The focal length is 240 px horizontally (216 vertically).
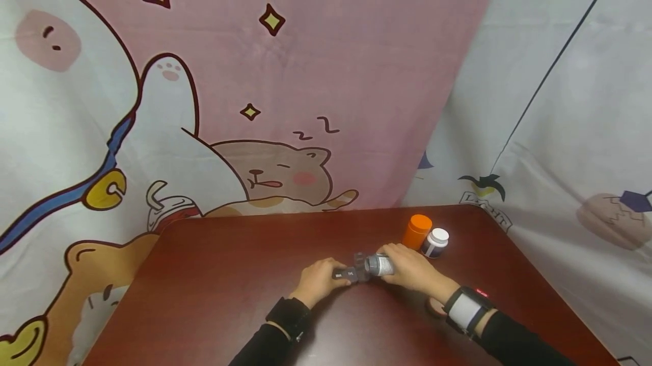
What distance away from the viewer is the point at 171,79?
433mm

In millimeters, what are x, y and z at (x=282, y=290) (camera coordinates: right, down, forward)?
(-105, 278, 555)

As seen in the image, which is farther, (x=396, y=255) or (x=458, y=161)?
(x=458, y=161)

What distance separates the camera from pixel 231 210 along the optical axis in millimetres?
734

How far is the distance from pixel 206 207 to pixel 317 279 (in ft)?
1.46

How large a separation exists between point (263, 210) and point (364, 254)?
35.0cm

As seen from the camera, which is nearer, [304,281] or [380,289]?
[304,281]

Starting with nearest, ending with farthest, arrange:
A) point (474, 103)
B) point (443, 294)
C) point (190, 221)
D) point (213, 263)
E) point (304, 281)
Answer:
point (443, 294)
point (304, 281)
point (474, 103)
point (213, 263)
point (190, 221)

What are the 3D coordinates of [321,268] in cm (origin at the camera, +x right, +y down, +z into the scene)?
(-1.2, 20.0, 50.4)

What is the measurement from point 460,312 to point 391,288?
0.630 ft

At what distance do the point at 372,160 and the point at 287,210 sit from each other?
0.32m

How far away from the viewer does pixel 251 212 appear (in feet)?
2.44

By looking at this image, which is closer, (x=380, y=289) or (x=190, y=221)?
(x=380, y=289)

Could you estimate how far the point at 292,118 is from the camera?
20.31 inches

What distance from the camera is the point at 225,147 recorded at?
558 mm

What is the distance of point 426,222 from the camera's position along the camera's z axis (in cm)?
59.6

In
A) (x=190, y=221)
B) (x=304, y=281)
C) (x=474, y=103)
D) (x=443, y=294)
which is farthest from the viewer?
(x=190, y=221)

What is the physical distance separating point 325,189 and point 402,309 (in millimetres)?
376

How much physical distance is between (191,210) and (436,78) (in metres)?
0.76

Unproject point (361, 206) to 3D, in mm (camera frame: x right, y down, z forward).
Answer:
(113, 80, 776)

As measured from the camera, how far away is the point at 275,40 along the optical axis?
0.41m

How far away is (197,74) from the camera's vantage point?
0.43 m

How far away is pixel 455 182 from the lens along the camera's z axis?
2.384 ft
